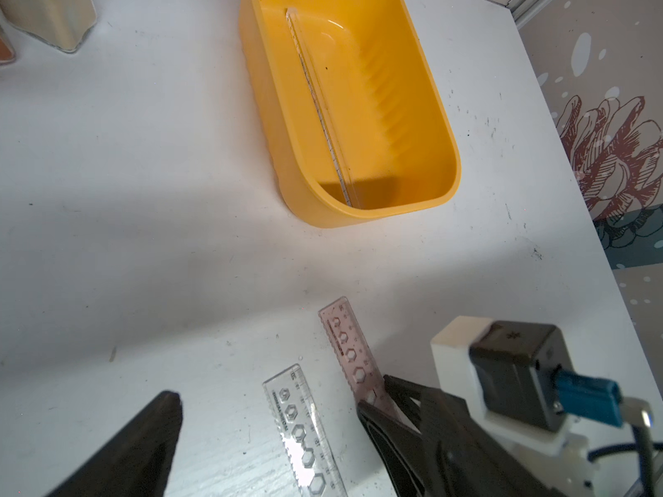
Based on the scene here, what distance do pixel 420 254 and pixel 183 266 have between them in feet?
0.75

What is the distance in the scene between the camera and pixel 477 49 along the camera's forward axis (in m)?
0.47

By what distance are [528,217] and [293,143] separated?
38.4 cm

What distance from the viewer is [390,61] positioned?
290 mm

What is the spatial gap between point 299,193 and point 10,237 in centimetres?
17.9

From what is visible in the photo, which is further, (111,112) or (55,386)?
(111,112)

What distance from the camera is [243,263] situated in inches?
8.31

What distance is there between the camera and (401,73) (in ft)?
0.93

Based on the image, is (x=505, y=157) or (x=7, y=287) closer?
(x=7, y=287)

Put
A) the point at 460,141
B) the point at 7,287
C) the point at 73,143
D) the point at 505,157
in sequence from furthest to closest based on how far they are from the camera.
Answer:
the point at 505,157, the point at 460,141, the point at 73,143, the point at 7,287

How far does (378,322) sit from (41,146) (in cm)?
28.1

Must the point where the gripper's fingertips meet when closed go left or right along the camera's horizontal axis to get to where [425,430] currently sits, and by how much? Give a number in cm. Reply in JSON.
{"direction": "right", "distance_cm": 4.1}

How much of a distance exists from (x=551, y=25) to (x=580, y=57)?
8.7 centimetres

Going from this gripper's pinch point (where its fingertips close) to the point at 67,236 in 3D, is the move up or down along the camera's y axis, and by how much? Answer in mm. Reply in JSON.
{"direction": "up", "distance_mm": 56}

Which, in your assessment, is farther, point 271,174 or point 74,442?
point 271,174

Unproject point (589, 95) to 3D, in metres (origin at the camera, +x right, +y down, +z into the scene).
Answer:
(0.464, -0.261, 0.554)

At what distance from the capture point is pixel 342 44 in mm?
314

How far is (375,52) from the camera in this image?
0.984 feet

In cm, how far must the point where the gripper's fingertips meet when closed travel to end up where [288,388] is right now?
12.4

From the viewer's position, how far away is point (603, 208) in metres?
0.56

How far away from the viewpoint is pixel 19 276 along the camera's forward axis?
0.477 ft

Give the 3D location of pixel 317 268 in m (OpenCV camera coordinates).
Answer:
(-0.014, 0.016, 0.242)

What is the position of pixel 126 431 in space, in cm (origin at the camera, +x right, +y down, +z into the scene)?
(-5.5, 4.5, 6.9)

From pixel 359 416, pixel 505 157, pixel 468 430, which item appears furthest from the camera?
pixel 505 157

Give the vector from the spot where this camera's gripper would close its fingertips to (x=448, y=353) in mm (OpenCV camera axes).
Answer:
(76, 7, 72)

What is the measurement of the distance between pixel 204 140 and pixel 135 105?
0.178ft

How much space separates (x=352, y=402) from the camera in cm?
23.0
